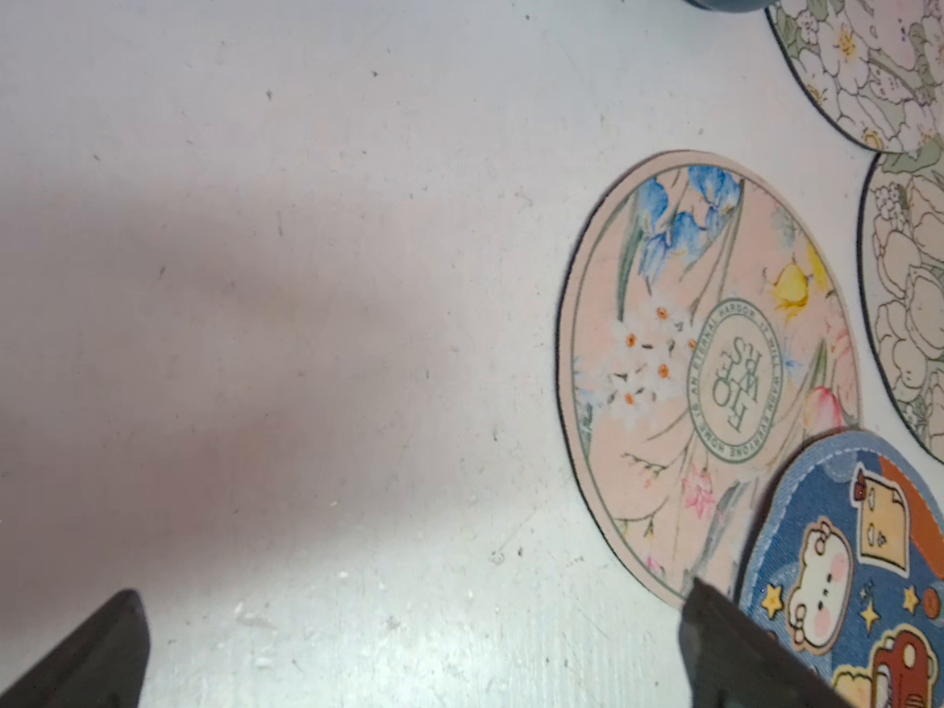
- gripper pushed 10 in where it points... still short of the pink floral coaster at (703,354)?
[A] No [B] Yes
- A
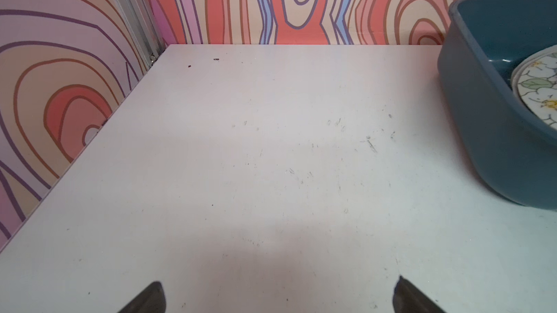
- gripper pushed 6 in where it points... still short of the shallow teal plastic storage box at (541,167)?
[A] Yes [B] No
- B
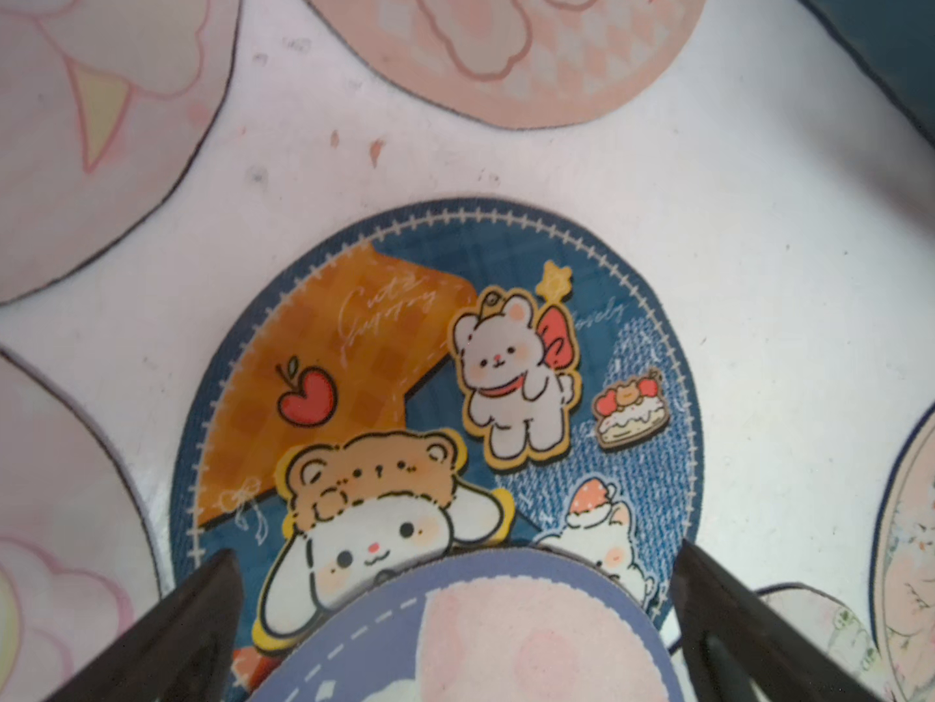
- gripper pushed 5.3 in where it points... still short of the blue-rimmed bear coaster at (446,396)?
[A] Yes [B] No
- B
